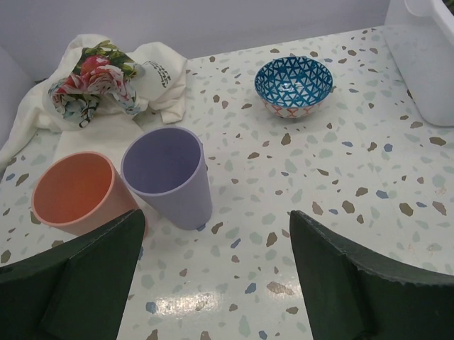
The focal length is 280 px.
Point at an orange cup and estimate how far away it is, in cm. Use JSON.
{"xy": [81, 194], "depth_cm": 33.1}
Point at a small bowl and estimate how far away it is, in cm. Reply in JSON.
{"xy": [294, 85], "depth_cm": 47.1}
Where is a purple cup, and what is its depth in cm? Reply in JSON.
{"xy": [163, 164], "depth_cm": 33.9}
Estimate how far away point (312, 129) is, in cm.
43.8
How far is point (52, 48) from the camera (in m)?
0.567
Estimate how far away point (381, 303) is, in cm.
6.0
